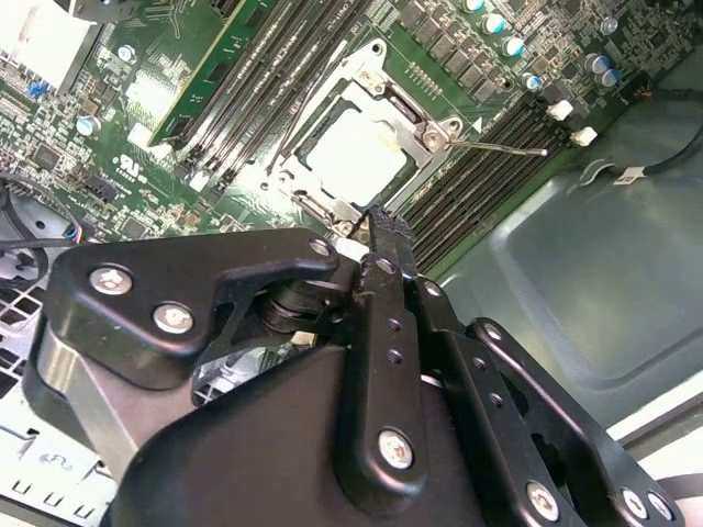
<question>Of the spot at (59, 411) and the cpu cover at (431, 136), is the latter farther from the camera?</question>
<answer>Yes.</answer>
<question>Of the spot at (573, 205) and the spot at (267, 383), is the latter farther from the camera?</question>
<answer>No.</answer>
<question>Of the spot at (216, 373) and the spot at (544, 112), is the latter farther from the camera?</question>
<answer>No.</answer>
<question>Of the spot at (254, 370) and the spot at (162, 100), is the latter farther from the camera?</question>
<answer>No.</answer>
